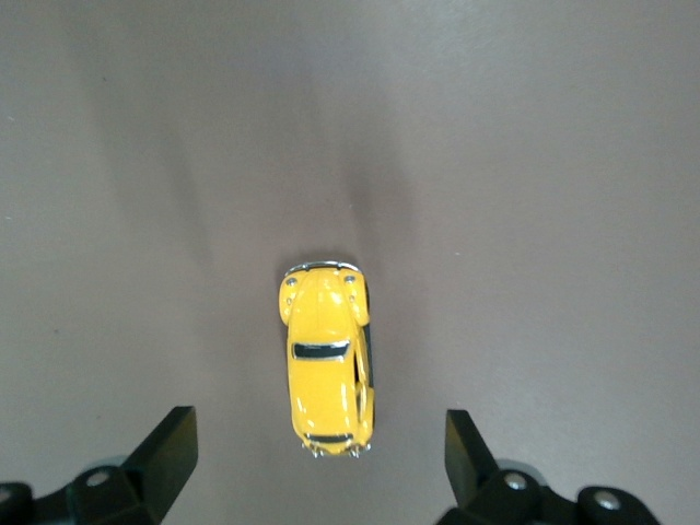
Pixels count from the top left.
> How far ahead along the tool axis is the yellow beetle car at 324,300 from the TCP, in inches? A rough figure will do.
About 2 in.
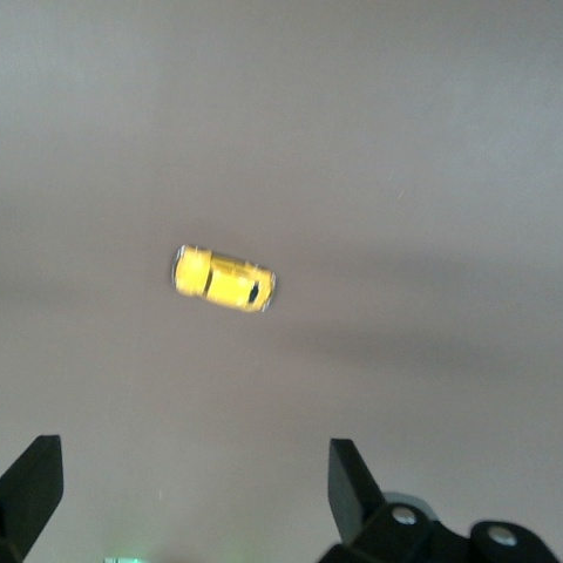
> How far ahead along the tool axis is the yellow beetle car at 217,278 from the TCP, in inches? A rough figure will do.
About 12 in.
